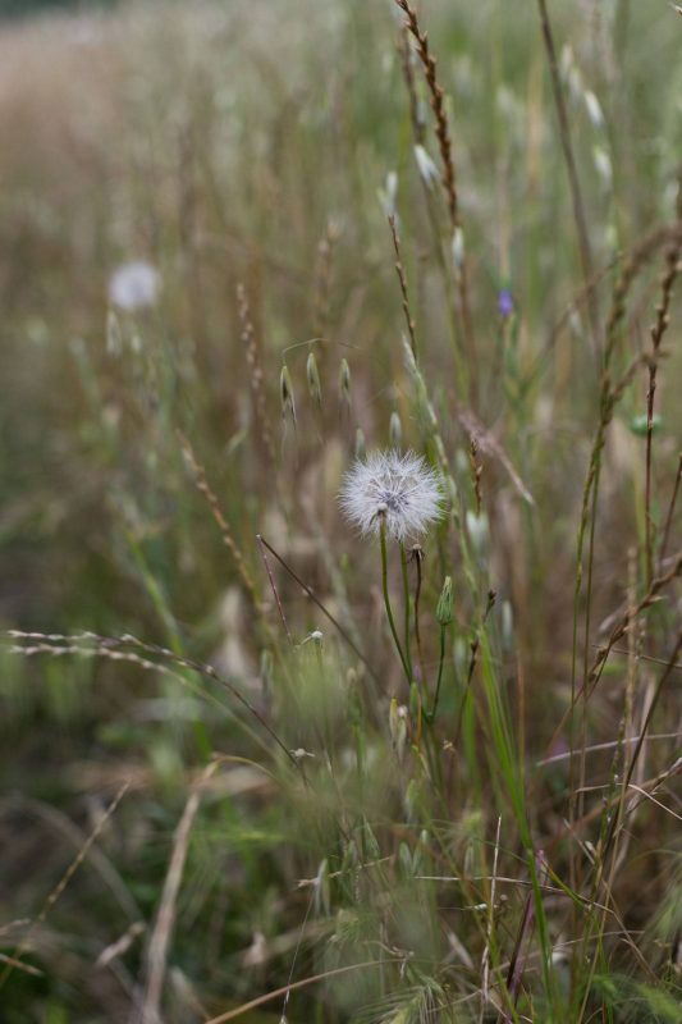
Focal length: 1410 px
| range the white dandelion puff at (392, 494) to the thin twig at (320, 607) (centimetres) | 6.5 |
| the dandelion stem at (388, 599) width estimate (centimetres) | 0.2 |
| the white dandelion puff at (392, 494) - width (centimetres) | 4.3 |
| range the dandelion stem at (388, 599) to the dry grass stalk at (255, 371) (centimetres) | 15.8 |
